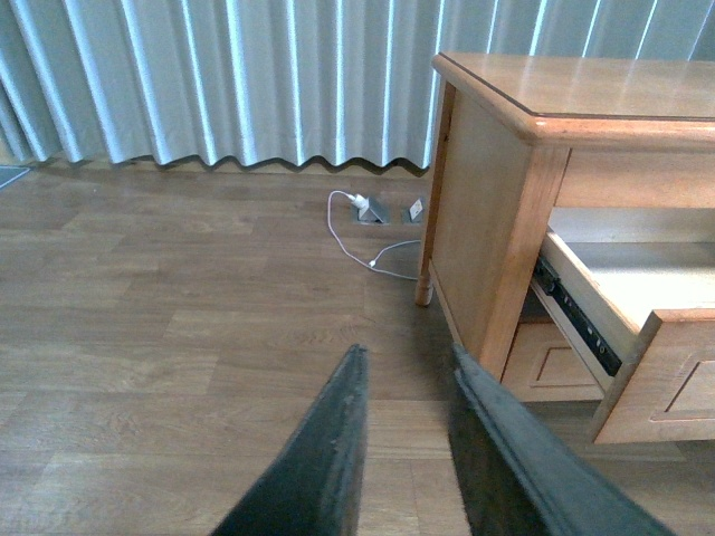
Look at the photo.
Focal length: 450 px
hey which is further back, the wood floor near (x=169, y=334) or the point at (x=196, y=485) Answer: wood floor near (x=169, y=334)
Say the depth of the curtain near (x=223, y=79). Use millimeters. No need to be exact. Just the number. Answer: 1438
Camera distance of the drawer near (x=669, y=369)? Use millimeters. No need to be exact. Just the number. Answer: 334
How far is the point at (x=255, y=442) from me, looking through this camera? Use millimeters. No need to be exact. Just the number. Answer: 697
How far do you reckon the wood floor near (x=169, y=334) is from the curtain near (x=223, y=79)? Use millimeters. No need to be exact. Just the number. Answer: 928
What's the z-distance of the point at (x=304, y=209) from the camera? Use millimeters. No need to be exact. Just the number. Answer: 1382
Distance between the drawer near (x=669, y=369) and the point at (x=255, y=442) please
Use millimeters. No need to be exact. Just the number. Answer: 571
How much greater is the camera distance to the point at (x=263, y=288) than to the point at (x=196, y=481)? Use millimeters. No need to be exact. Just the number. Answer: 397
